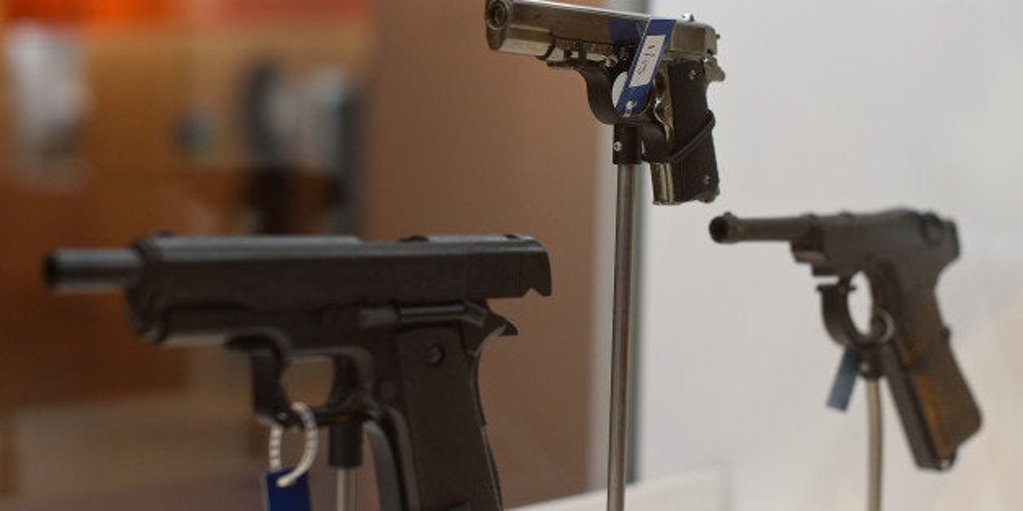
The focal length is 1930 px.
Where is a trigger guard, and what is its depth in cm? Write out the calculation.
Pixel: (846, 323)
Opposite edges: (818, 290), (880, 344)
Size in the image = sqrt((880 - 818)^2 + (344 - 290)^2) = 82 px
Actual size: about 4.5 cm
Distance = focal length * actual size / size in the image = 1930 * 4.5 / 82 = 105.9 cm
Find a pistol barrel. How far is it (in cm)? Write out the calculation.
Pixel: (758, 228)
Opposite edges: (711, 230), (810, 227)
Size in the image = sqrt((810 - 711)^2 + (230 - 227)^2) = 99 px
Actual size: about 5.1 cm
Distance = focal length * actual size / size in the image = 1930 * 5.1 / 99 = 99.4 cm
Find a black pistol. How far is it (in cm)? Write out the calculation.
Pixel: (893, 311)
Opposite edges: (825, 217), (968, 435)
Size in the image = sqrt((968 - 825)^2 + (435 - 217)^2) = 261 px
Actual size: about 14.8 cm
Distance = focal length * actual size / size in the image = 1930 * 14.8 / 261 = 109.4 cm
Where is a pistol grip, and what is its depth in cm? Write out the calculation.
Pixel: (924, 370)
Opposite edges: (893, 266), (950, 466)
Size in the image = sqrt((950 - 893)^2 + (466 - 266)^2) = 208 px
Actual size: about 11.9 cm
Distance = focal length * actual size / size in the image = 1930 * 11.9 / 208 = 110.4 cm
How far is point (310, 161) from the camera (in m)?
1.053
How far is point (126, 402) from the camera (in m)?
1.011
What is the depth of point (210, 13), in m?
1.022
